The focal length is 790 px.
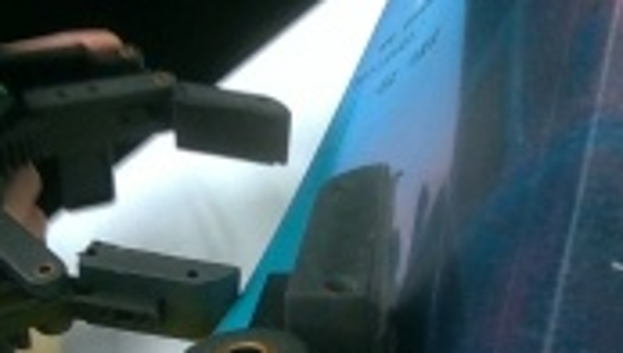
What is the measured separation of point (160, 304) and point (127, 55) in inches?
4.41

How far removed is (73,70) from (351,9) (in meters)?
0.158

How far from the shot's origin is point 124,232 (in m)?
0.364

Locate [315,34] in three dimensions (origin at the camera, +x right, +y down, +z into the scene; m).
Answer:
(0.003, -0.070, 0.392)

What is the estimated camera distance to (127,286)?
0.202 meters

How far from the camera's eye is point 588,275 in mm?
64

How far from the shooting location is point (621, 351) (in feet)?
0.204

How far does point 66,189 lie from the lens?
0.281 meters

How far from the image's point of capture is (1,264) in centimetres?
20.5

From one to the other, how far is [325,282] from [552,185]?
24 mm

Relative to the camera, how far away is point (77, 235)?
1.269ft

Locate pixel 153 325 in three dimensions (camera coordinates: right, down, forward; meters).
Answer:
(-0.039, 0.038, 0.207)

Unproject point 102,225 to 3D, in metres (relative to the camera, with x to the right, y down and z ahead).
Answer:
(-0.095, 0.023, 0.379)

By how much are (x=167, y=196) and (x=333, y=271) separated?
29.1 cm

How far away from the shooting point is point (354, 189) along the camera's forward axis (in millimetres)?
105

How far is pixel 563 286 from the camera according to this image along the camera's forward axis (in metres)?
0.064

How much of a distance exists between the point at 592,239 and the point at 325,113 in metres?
0.274
